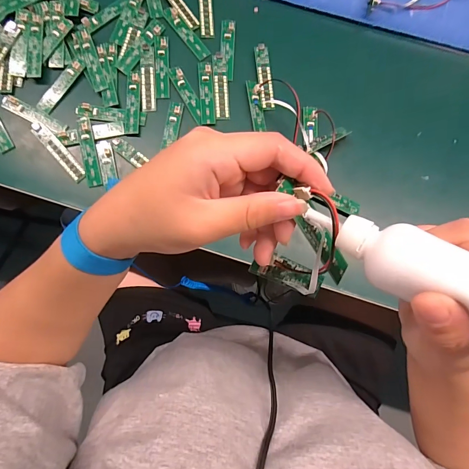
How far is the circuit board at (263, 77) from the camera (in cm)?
40.7
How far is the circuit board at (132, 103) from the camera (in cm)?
39.6
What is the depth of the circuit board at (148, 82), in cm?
40.5
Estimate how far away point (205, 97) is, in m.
0.40
